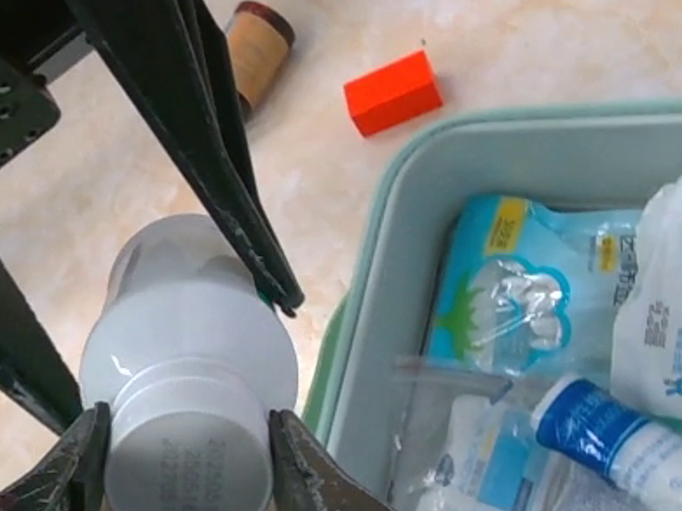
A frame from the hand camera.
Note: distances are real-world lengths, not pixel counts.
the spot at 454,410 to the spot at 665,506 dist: 3.9 inches
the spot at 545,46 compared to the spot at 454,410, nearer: the spot at 454,410
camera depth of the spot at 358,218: 17.9 inches
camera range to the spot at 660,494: 11.5 inches
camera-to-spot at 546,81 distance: 17.6 inches
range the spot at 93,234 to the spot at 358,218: 8.1 inches
